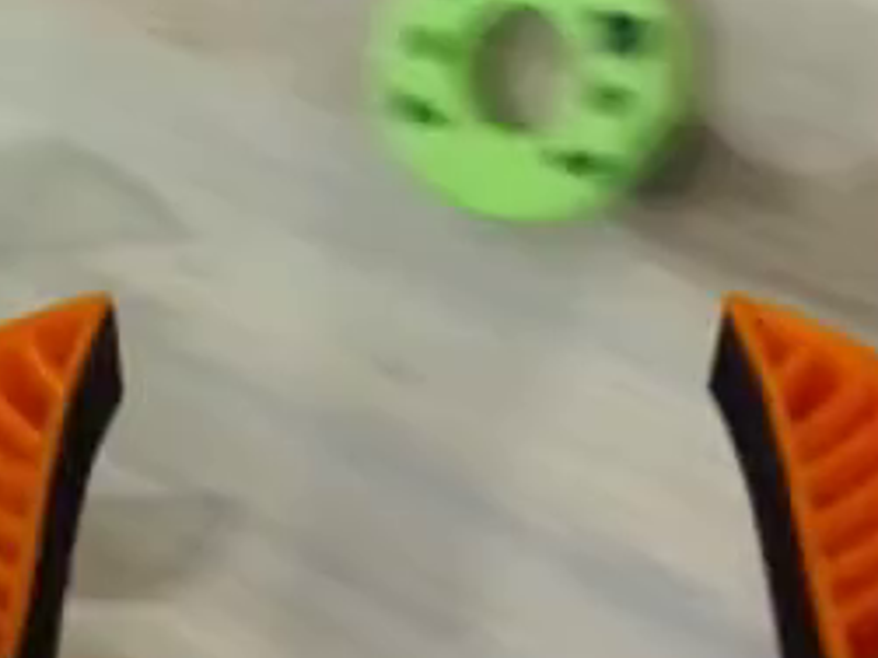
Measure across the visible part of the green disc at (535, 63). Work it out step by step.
True size ≈ 9.1 cm
Endpoints: (376, 63), (687, 63)
Size in the image = 687 - 376 = 311 px
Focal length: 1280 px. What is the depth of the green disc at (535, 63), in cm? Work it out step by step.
Distance = focal length × true size / size in the image = 1280 × 9.1 / 311 = 37.5 cm
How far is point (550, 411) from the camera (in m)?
0.400
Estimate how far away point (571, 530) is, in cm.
40.8
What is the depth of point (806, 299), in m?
0.352
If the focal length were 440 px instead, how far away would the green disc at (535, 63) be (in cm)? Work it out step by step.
Distance = focal length × true size / size in the image = 440 × 9.1 / 311 = 12.9 cm
